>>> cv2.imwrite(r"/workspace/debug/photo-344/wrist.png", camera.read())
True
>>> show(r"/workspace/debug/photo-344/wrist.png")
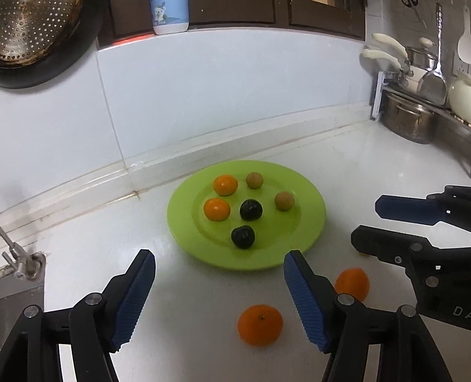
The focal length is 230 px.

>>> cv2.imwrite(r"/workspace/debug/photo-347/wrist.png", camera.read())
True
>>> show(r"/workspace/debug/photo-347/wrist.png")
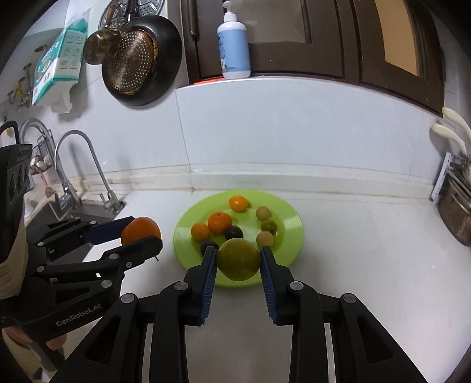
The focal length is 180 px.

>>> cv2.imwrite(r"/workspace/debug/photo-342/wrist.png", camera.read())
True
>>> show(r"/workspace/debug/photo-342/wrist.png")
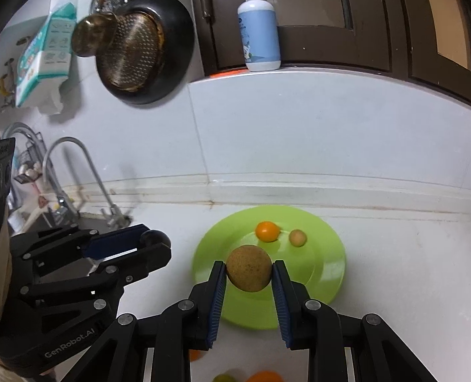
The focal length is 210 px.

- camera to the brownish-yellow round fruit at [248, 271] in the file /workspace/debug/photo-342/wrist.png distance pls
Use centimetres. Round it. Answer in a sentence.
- Seen from the camera, the brownish-yellow round fruit at [248, 271] in the file /workspace/debug/photo-342/wrist.png lies at a depth of 11cm.
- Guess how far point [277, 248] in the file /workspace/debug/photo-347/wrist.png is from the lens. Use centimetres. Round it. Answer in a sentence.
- Point [277, 248] in the file /workspace/debug/photo-347/wrist.png is at a depth of 27cm.
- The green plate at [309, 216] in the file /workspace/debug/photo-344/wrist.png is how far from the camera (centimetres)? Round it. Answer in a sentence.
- The camera's distance to the green plate at [309, 216] in the file /workspace/debug/photo-344/wrist.png comes out to 30cm.
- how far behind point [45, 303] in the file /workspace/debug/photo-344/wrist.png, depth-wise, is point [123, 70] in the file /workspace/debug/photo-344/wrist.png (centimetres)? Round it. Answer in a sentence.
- How much farther point [123, 70] in the file /workspace/debug/photo-344/wrist.png is than point [45, 303] in the file /workspace/debug/photo-344/wrist.png from the camera: 8cm.
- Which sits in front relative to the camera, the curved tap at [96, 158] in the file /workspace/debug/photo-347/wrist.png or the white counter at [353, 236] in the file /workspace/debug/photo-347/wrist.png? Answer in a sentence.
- Measured from the camera, the closer of the curved tap at [96, 158] in the file /workspace/debug/photo-347/wrist.png and the white counter at [353, 236] in the file /workspace/debug/photo-347/wrist.png is the white counter.
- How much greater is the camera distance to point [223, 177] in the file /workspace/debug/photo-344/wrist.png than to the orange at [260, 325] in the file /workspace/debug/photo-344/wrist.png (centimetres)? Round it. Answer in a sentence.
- Point [223, 177] in the file /workspace/debug/photo-344/wrist.png sits deeper in the scene than the orange at [260, 325] in the file /workspace/debug/photo-344/wrist.png, by 17cm.
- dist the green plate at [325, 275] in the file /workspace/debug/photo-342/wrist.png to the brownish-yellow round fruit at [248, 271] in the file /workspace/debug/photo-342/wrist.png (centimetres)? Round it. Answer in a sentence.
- The direct distance between the green plate at [325, 275] in the file /workspace/debug/photo-342/wrist.png and the brownish-yellow round fruit at [248, 271] in the file /workspace/debug/photo-342/wrist.png works out to 18cm.
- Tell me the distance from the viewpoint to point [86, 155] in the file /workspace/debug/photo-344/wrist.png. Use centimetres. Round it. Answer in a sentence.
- From the lens, point [86, 155] in the file /workspace/debug/photo-344/wrist.png is about 31cm away.
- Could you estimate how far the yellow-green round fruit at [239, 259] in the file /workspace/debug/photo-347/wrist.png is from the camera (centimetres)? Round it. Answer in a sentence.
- The image puts the yellow-green round fruit at [239, 259] in the file /workspace/debug/photo-347/wrist.png at a depth of 11cm.
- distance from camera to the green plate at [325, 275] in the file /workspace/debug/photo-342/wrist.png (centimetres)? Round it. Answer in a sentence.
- Along the camera's viewing axis, the green plate at [325, 275] in the file /workspace/debug/photo-342/wrist.png is 23cm out.
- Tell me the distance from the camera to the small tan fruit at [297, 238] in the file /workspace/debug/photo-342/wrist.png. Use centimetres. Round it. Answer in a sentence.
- Measured from the camera, the small tan fruit at [297, 238] in the file /workspace/debug/photo-342/wrist.png is 29cm away.
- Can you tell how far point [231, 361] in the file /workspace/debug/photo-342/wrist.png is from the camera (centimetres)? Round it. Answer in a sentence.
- By my estimate, point [231, 361] in the file /workspace/debug/photo-342/wrist.png is 17cm from the camera.
